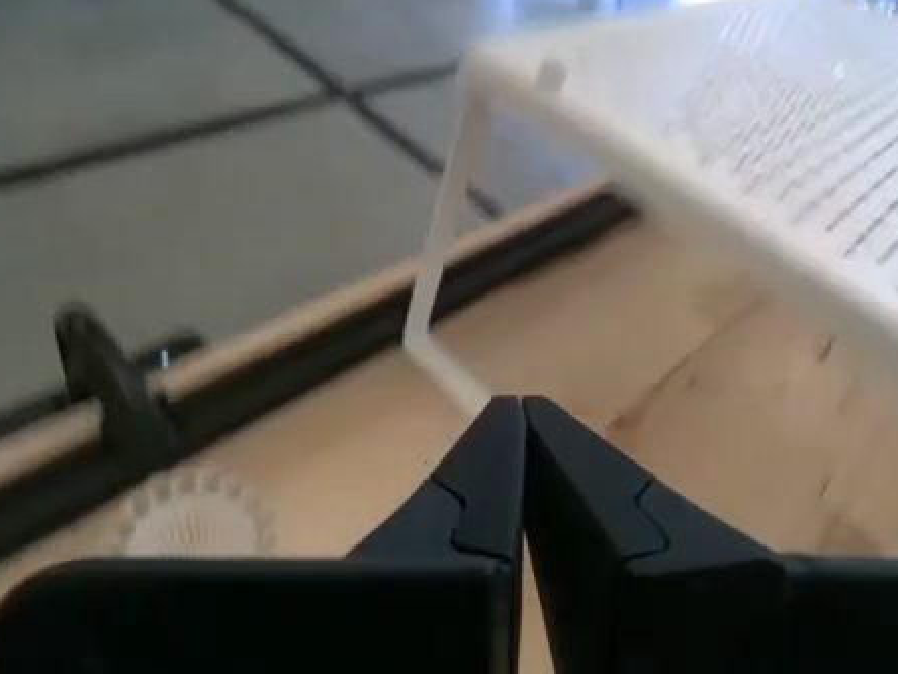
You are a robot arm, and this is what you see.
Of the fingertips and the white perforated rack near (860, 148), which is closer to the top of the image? The white perforated rack near (860, 148) is nearer the top of the image than the fingertips.
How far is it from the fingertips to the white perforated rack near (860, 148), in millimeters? Close to 197 millimeters.
